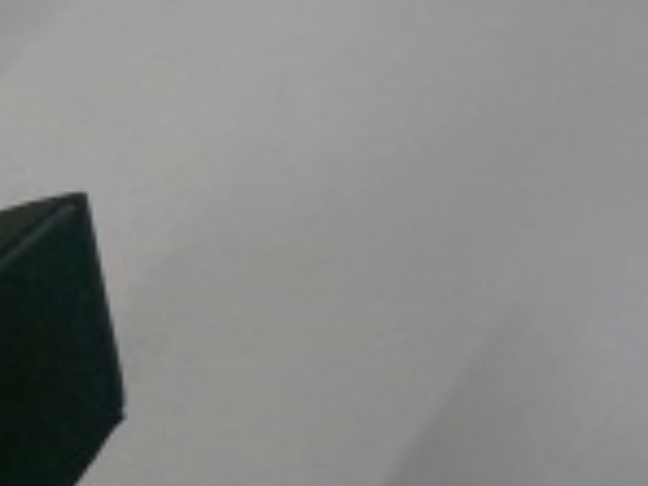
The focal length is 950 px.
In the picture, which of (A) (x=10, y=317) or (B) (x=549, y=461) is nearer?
(A) (x=10, y=317)

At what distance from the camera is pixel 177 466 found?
149 millimetres

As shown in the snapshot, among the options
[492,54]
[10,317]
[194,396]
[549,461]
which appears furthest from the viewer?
[492,54]

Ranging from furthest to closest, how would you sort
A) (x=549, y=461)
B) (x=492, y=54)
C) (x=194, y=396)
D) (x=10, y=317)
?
(x=492, y=54) → (x=194, y=396) → (x=549, y=461) → (x=10, y=317)

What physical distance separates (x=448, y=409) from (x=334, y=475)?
19 millimetres

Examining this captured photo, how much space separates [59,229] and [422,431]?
0.067 meters

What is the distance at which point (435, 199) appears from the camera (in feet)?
0.530

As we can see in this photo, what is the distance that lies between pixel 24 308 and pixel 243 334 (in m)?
0.072

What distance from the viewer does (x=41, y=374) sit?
89mm

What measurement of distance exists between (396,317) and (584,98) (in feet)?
0.173

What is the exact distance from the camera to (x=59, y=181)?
188 mm

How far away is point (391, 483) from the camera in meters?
0.137

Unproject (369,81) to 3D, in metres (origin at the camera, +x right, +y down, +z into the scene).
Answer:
(0.009, -0.030, 0.180)

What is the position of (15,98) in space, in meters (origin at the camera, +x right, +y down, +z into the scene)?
(-0.060, -0.029, 0.203)

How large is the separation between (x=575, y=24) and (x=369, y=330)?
0.235 feet

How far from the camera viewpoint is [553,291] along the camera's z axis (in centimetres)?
14.6

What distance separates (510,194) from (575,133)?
17 millimetres

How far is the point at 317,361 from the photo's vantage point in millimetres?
152

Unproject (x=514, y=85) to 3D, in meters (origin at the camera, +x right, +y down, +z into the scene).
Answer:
(0.035, -0.029, 0.170)

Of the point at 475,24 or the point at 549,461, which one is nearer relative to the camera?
the point at 549,461

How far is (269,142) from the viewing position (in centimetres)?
17.9

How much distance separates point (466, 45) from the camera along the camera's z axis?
0.585 ft
